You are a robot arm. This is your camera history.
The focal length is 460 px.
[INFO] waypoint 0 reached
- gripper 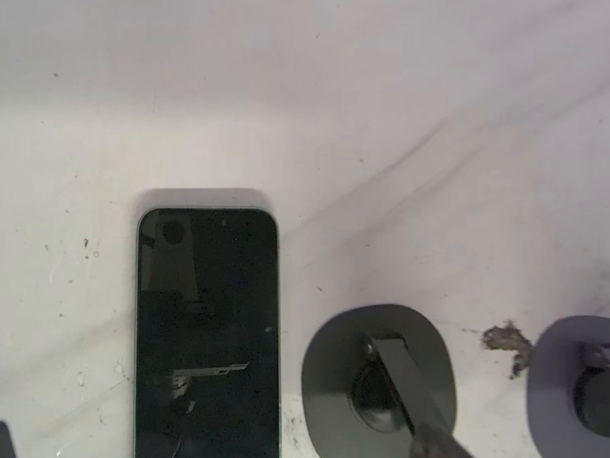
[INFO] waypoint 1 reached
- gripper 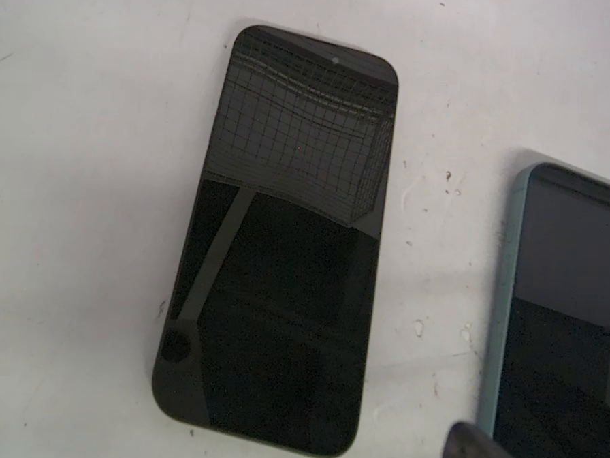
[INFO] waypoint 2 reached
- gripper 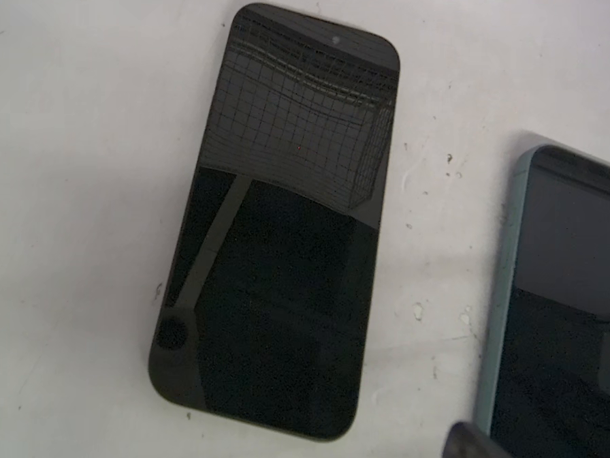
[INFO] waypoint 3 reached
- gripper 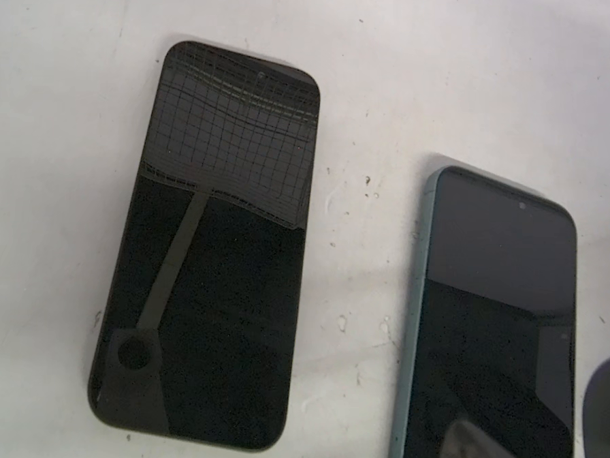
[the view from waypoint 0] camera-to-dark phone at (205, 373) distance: 22.6 cm
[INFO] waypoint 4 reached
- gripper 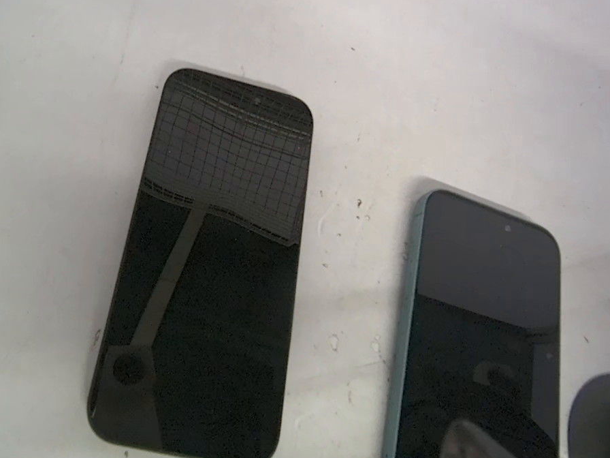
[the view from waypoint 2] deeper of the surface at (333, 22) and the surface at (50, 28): The surface at (333, 22)
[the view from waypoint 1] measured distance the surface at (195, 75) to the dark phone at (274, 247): 7.6 cm
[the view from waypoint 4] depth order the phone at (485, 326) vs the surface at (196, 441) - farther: The phone at (485, 326)
